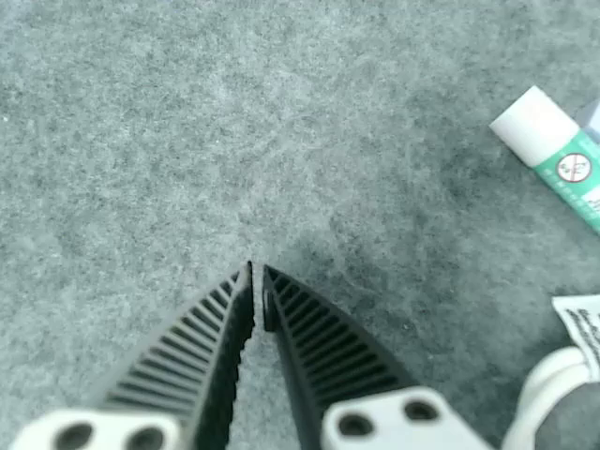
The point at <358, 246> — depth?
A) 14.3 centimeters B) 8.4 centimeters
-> A
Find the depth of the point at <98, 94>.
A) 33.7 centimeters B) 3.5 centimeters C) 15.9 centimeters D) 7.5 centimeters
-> C
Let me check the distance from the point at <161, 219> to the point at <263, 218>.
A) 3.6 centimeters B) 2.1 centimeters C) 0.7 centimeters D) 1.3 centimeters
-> A
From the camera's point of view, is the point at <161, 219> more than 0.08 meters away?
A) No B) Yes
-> B
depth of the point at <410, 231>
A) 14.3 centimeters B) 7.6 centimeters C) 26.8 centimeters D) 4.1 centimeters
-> A
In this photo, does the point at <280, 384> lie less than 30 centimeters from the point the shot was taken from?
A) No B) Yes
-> B
